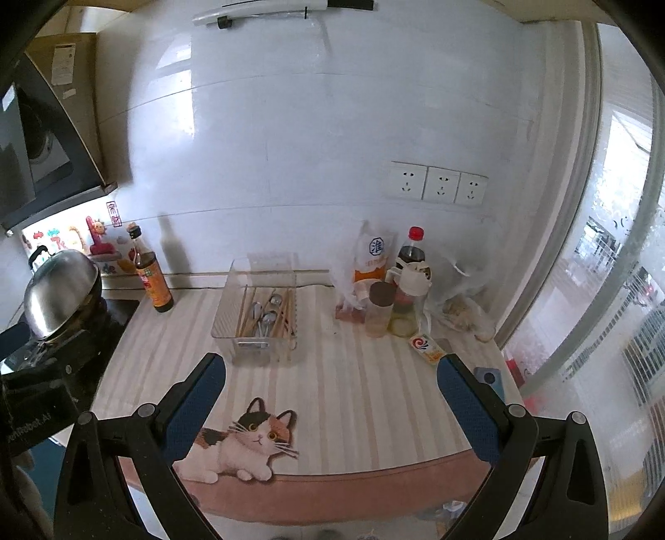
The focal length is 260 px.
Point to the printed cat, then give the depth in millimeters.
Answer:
[245, 445], 359 millimeters

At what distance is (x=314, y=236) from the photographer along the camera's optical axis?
0.606 m

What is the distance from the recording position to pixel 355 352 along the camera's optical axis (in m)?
0.535

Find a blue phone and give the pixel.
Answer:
(491, 380)

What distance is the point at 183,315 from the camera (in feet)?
1.898

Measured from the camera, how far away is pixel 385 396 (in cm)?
45.3

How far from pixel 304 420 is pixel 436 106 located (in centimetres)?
67.5

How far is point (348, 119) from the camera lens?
437mm

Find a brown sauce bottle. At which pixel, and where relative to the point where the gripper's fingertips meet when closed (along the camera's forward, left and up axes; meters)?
(152, 276), offset (0.385, 0.448, 0.053)

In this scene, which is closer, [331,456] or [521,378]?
[331,456]

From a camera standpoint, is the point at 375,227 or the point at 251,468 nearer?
the point at 251,468

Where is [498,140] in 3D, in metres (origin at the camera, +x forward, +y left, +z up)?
(0.453, -0.398, 0.346)

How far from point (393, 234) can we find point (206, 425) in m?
0.591

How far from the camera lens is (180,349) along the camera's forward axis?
0.498 metres

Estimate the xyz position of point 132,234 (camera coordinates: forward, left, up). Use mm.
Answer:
(445, 461, 111)

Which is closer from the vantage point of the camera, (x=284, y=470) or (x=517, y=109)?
(x=284, y=470)

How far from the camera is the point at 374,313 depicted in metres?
0.528

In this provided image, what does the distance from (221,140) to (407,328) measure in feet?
1.937

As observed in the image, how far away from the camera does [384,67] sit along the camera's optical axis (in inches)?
14.31

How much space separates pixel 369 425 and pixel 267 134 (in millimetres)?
592
